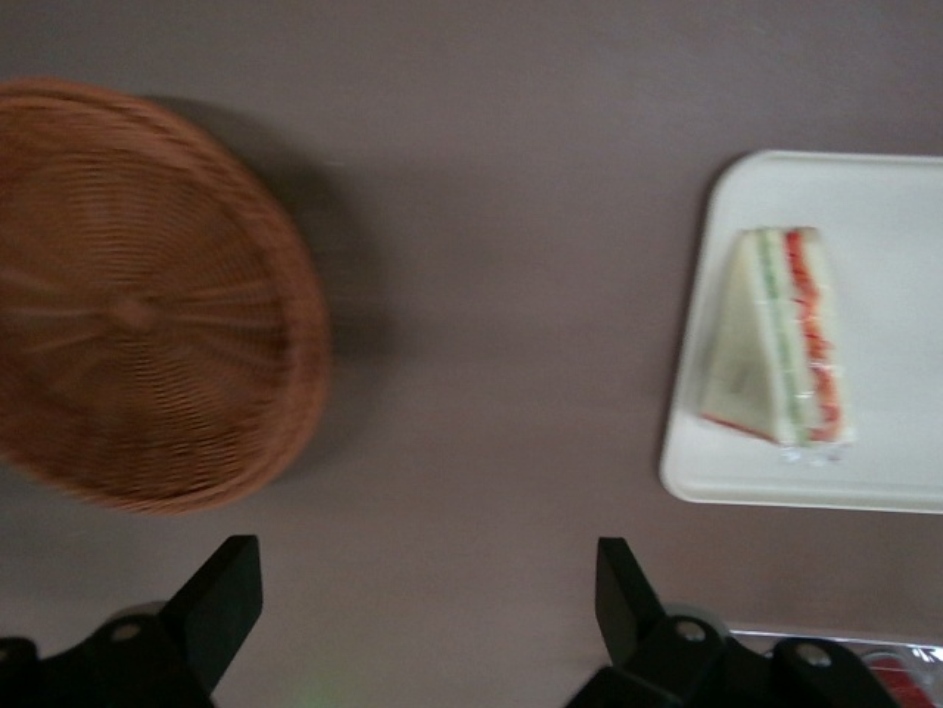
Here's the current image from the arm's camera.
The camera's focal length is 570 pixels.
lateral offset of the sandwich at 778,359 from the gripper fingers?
7.5 inches right

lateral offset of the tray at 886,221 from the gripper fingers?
11.2 inches right

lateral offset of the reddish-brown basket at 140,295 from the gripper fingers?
8.8 inches left

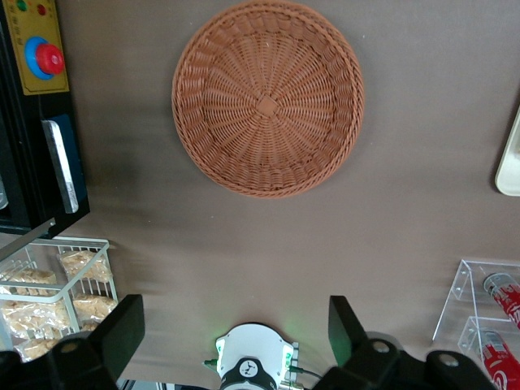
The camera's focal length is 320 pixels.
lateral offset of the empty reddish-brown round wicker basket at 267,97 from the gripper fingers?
0.9 inches right

